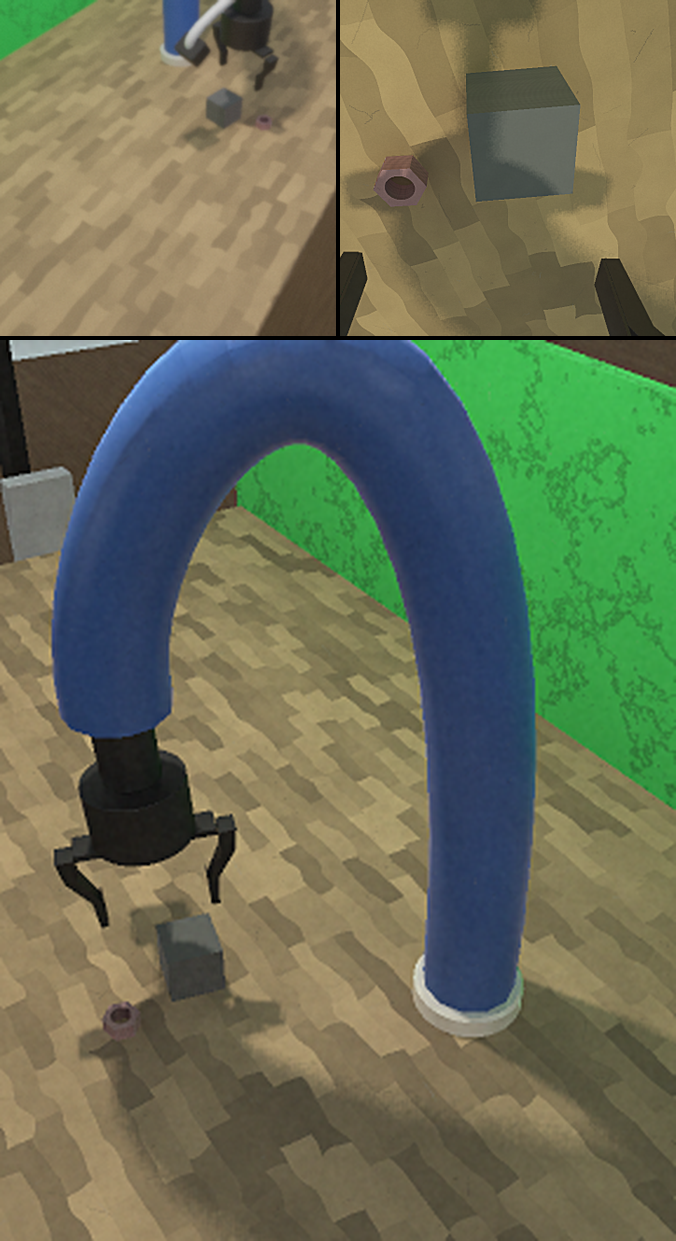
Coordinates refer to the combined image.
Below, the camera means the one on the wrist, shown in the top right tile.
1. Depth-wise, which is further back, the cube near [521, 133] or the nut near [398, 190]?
The nut
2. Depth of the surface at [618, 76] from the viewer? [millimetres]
192 mm
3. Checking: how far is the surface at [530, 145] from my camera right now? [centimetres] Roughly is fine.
16 cm
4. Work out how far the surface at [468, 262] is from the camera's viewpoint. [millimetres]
260 mm
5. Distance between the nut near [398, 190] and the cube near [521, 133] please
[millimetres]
95 mm
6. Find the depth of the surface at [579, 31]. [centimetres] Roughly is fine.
18 cm
